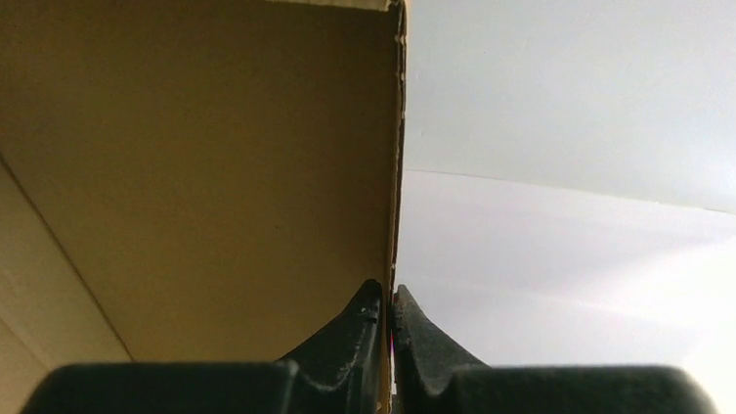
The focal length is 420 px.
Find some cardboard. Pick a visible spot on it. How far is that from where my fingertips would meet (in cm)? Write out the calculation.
Where the fingertips would meet: at (383, 289), depth: about 14.9 cm
Cardboard: at (194, 119), depth: about 12.9 cm
Ahead = object depth - fingertip depth = 12.9 - 14.9 = -2.0 cm
Right of the fingertips: about -5.8 cm
Down from the fingertips: about -5.4 cm
Straight-line distance = sqrt(ahead^2 + right^2 + down^2) = sqrt((-2.0)^2 + (-5.8)^2 + (-5.4)^2) = 8.2 cm
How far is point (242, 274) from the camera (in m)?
0.164
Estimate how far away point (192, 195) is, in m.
0.144
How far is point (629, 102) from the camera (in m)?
0.604
